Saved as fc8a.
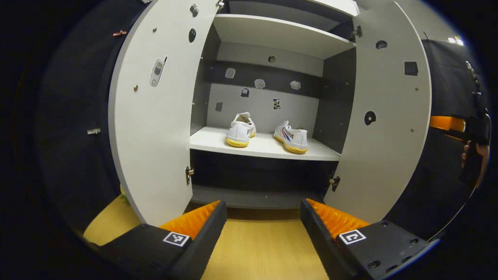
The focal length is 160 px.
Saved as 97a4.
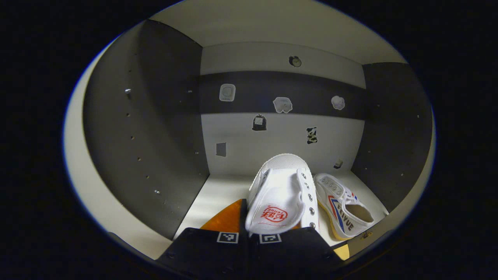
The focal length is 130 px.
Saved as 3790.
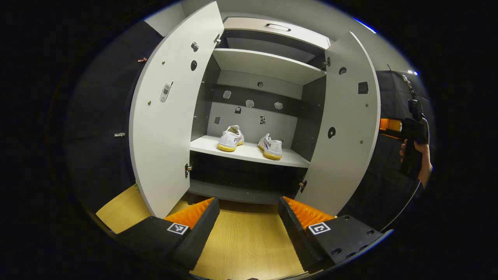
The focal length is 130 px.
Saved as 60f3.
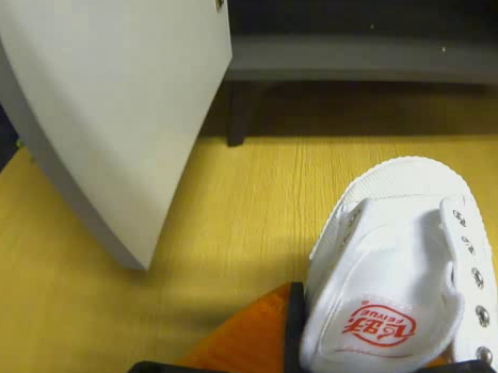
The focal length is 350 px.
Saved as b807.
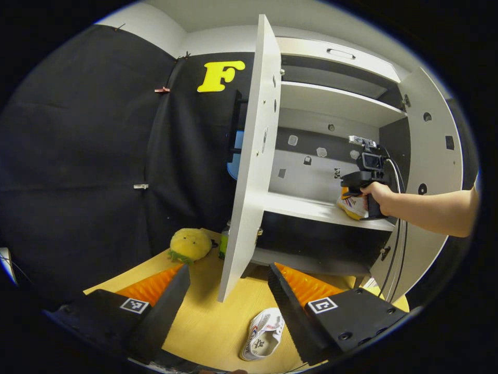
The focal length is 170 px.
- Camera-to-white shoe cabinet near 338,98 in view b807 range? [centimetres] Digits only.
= 46
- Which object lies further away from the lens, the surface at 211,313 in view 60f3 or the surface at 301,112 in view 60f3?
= surface at 301,112 in view 60f3
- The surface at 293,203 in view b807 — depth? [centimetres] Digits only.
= 56
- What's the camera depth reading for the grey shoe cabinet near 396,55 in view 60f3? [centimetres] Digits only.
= 30
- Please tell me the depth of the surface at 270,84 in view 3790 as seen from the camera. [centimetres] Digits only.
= 63
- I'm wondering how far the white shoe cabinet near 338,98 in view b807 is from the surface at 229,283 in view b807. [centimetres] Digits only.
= 71
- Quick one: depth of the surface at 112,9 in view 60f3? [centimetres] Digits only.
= 12
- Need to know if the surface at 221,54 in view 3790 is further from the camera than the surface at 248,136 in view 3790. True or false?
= false
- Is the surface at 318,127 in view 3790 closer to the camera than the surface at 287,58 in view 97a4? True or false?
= false
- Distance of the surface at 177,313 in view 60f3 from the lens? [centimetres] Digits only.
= 28
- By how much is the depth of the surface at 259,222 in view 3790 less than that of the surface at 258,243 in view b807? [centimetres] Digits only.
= 16
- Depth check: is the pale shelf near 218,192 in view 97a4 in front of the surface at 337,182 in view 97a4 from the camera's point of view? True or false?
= false
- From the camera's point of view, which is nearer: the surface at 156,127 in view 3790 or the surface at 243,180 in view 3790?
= surface at 156,127 in view 3790
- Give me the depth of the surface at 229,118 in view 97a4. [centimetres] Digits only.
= 30
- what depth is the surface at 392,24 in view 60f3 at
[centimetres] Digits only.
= 36
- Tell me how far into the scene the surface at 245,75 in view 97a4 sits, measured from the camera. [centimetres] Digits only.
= 26
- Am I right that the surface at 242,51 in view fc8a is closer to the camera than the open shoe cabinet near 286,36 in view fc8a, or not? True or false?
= false
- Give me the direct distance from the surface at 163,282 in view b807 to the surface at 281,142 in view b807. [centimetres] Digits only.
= 72
